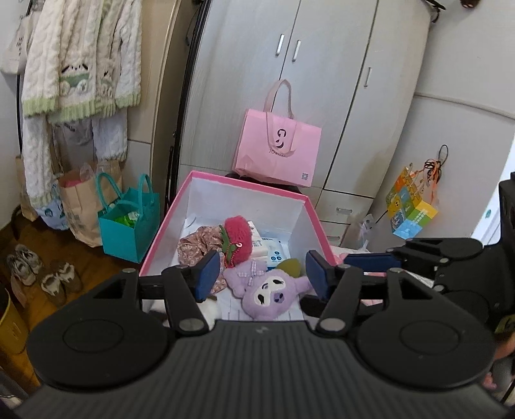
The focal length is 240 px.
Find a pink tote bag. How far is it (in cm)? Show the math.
Pixel: (277, 149)
Opposite edges: (243, 124), (319, 140)
Apparent size = sqrt((319 - 243)^2 + (140 - 124)^2) = 78 px
Real size: about 31.5 cm
Distance = focal length * real size / apparent size = 240 * 31.5 / 78 = 96.9 cm
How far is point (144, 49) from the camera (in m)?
0.840
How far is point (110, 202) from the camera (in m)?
0.913
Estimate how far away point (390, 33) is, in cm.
80.4
